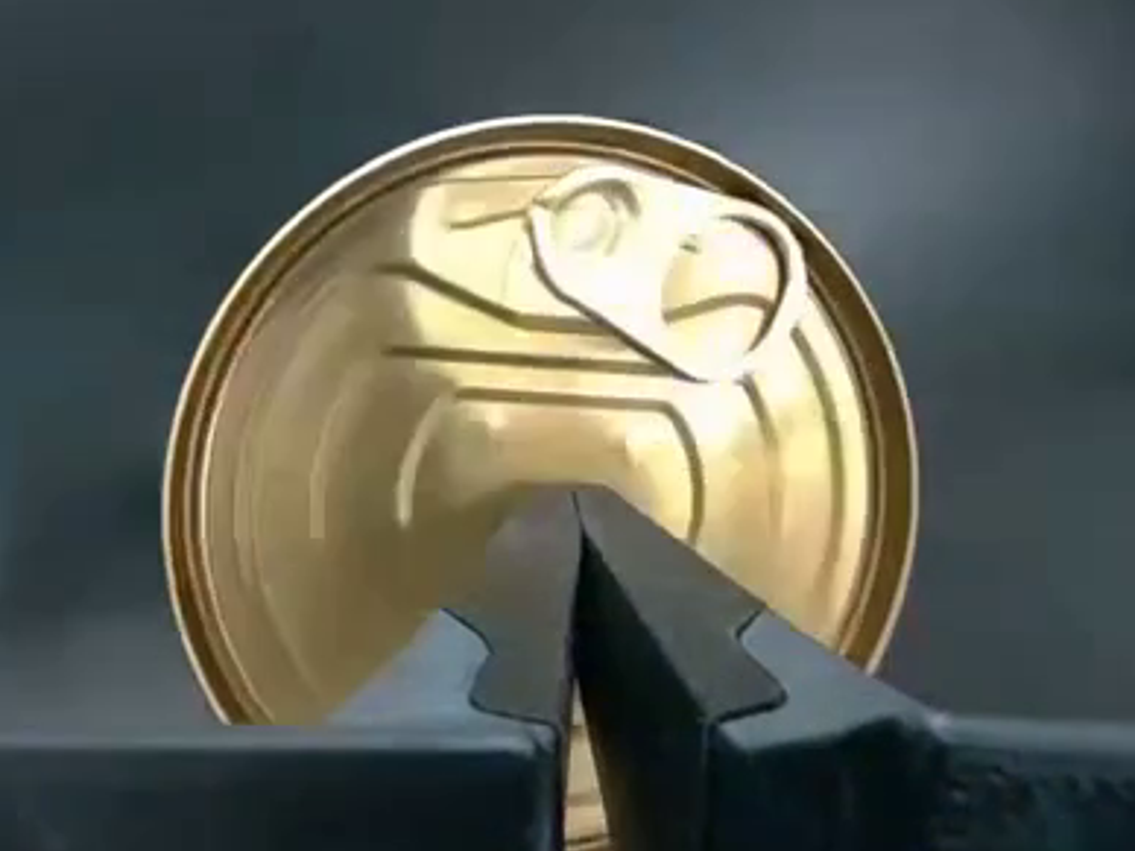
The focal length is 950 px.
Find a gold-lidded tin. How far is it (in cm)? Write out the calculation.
Pixel: (548, 308)
Endpoints: (170, 443), (897, 371)
Apparent size = √((897 - 170)² + (443 - 371)²) = 731 px
Physical size ≈ 9.7 cm
Distance from the camera = focal length · physical size / apparent size = 950 · 9.7 / 731 = 12.6 cm
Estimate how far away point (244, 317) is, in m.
0.118
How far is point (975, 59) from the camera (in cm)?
13.7
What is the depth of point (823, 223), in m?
0.136
